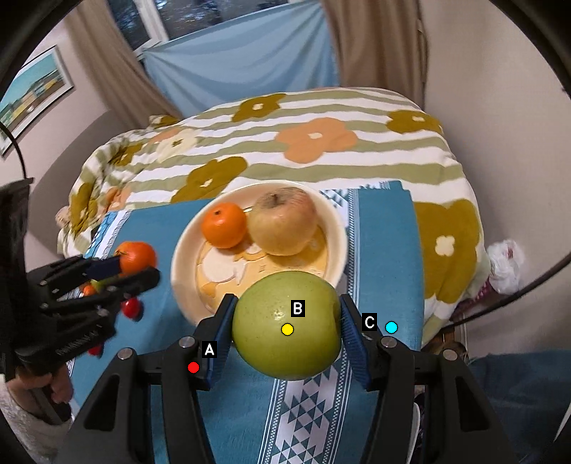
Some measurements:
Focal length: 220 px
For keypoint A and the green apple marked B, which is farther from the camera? the green apple marked B
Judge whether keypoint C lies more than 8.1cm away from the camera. yes
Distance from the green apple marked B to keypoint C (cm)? 13.7cm
